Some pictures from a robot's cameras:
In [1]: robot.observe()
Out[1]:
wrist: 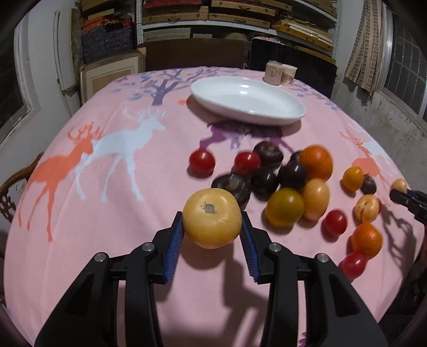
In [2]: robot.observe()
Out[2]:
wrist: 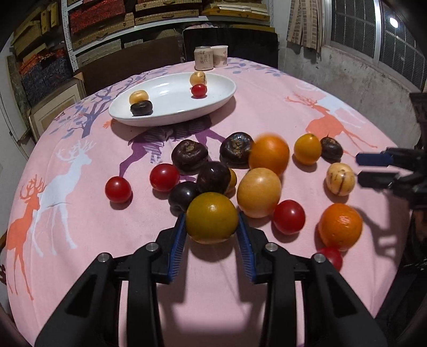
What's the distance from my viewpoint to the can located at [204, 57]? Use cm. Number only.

45.4

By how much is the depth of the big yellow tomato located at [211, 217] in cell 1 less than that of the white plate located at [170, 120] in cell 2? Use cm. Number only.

11.5

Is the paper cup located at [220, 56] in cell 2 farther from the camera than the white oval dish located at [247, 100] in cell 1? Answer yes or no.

yes

